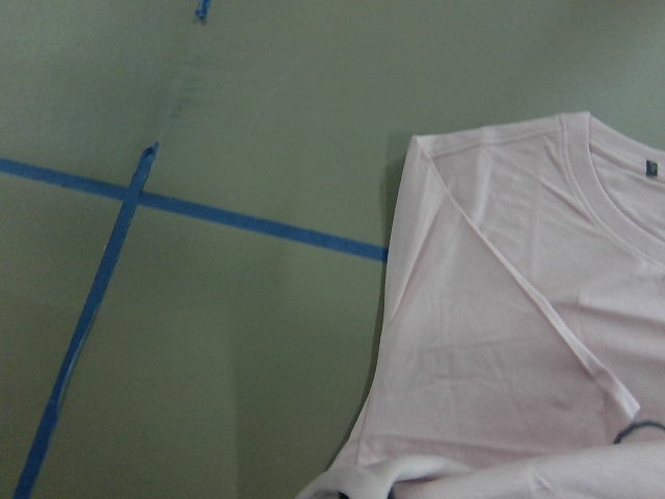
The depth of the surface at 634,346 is 31.4 cm.
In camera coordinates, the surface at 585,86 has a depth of 36.9 cm.
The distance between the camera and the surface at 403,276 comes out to 32.2 cm.
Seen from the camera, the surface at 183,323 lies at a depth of 31.1 cm.
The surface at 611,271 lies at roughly 32.8 cm from the camera.
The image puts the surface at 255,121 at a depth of 35.3 cm.
